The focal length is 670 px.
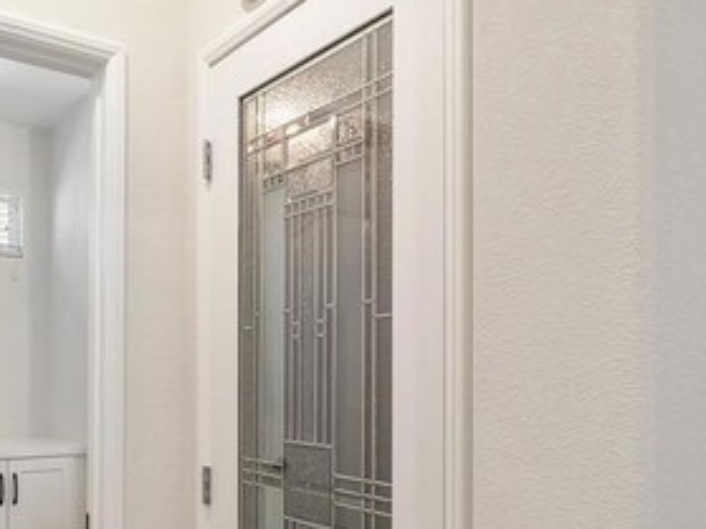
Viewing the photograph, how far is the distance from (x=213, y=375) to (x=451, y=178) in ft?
2.79

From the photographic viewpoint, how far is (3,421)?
3533 millimetres

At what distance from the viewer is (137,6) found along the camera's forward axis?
188 cm

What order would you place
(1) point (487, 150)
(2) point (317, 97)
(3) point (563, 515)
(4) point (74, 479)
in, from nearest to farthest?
1. (3) point (563, 515)
2. (1) point (487, 150)
3. (2) point (317, 97)
4. (4) point (74, 479)

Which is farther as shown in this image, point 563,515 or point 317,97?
point 317,97

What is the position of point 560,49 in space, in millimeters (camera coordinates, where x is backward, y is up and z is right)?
(-1075, 285, 269)

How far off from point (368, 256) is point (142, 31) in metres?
0.98

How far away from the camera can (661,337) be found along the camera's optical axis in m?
0.97

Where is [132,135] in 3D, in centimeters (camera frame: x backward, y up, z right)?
(-181, 34, -60)

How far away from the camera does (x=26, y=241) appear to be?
3.83m

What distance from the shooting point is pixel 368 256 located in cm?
142

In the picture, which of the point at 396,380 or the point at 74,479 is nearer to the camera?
the point at 396,380

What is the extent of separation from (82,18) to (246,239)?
72 cm

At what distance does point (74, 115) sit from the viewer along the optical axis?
12.6 feet

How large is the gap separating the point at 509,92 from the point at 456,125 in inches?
5.6

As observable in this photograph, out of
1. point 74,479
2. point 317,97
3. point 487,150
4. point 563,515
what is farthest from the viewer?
point 74,479

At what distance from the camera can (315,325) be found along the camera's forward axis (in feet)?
4.96

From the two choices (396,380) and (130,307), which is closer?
(396,380)

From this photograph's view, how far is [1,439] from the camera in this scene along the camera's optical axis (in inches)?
137

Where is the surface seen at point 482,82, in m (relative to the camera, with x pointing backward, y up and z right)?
(-1.18, 0.27, 0.18)

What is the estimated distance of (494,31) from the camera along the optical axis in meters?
1.16

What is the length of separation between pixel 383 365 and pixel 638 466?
0.53 m

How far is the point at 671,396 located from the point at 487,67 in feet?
1.82
